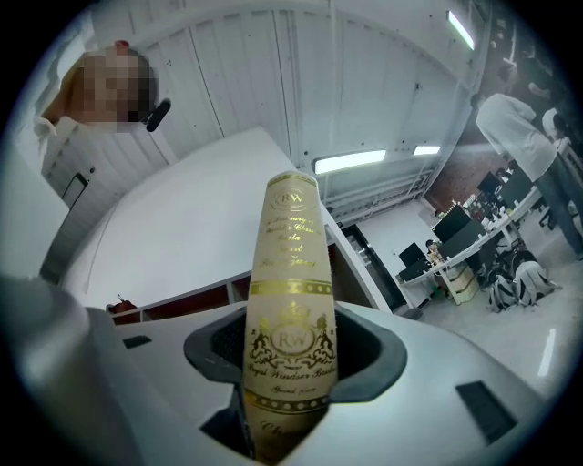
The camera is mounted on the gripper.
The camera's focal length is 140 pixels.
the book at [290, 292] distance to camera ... 69 mm
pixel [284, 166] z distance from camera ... 736 mm
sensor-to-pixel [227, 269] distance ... 432 mm
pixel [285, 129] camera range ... 1400 mm
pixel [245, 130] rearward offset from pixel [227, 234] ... 740 mm
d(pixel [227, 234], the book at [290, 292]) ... 514 mm
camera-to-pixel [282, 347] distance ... 58 mm
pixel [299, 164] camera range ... 1843 mm
